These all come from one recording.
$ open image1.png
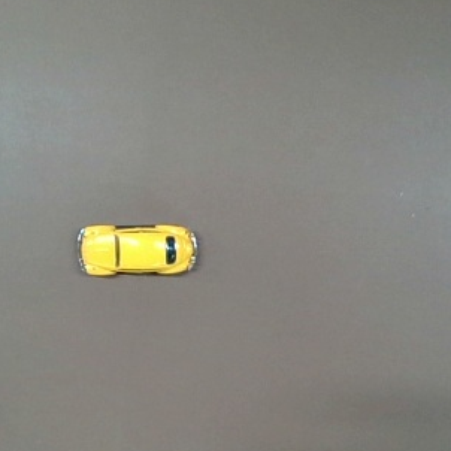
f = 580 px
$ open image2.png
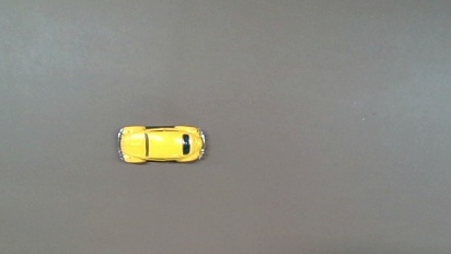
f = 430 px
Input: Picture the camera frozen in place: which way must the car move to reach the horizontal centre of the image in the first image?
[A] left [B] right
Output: [B]
